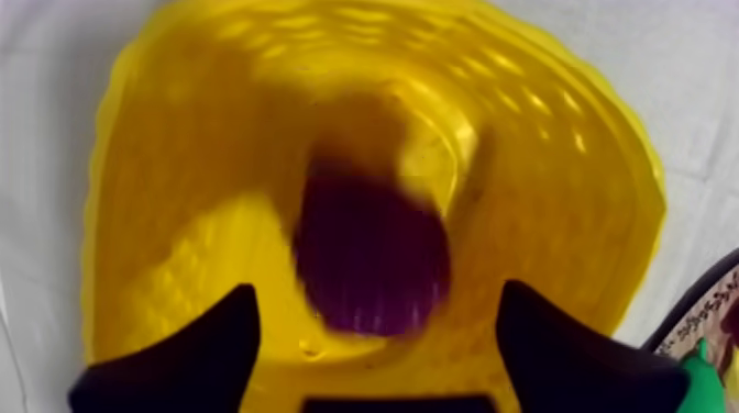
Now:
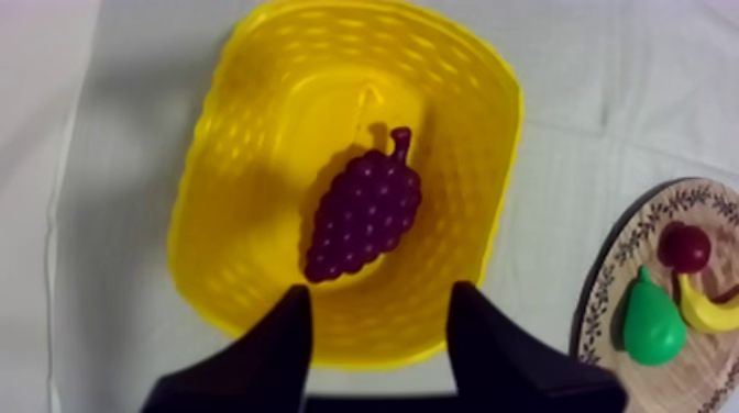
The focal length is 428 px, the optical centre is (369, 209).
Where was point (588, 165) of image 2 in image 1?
[681, 218]
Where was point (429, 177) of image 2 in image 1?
[474, 240]
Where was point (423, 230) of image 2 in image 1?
[456, 315]
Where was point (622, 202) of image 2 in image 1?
[705, 264]
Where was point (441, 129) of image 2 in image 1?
[502, 169]
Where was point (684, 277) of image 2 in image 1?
out of view
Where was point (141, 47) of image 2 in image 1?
[56, 18]
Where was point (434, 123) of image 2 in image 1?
[492, 155]
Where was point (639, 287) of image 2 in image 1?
[693, 364]
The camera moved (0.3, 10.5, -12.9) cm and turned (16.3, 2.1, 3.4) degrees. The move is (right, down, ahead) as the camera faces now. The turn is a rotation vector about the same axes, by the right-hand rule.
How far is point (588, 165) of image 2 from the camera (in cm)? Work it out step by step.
In image 1: (681, 218)
Lens distortion: too large to triangulate
Depth by eye ≈ 36.8 cm
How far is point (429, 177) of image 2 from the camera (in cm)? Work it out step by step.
In image 1: (474, 240)
Lens distortion: small
With the camera's turn undone = (474, 240) rotated by (-16.3, -2.1, -3.4) degrees = (469, 361)
Disparity in y = 361 - 177 = 184 px
Pixels from centre = 361 - 209 = 152 px
Depth = (focal length × move down - pixels from centre × move ahead) / disparity = (428 × 10.5 - 152 × (-12.9)) / 184 = (4494 - (-1960.8)) / 184 = 6454.8 / 184 = 35.1 cm
